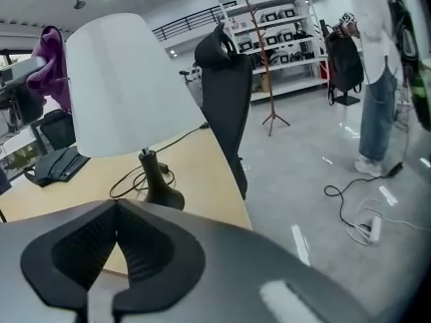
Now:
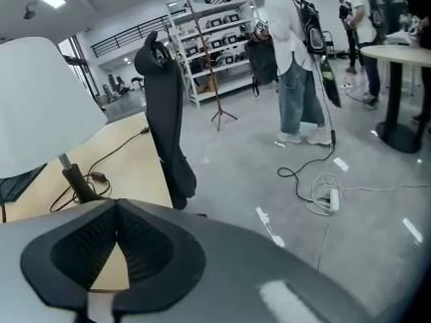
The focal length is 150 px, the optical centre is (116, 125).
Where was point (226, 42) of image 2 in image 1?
[282, 39]
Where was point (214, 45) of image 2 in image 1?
[268, 41]
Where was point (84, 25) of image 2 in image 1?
hidden
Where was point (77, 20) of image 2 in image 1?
[125, 10]
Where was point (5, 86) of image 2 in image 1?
[110, 59]
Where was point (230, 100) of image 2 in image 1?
[284, 103]
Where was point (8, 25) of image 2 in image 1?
[59, 15]
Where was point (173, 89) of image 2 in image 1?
[242, 84]
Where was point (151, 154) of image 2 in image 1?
[214, 150]
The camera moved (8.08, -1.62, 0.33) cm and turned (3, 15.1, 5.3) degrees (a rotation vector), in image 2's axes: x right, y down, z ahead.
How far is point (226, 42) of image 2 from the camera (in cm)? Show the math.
Same point in image 1: (282, 39)
Lens distortion: too large to triangulate
Depth by eye ≈ 240.9 cm
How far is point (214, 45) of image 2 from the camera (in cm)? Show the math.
Same point in image 1: (268, 41)
Lens distortion: too large to triangulate
Depth by eye ≈ 247.8 cm
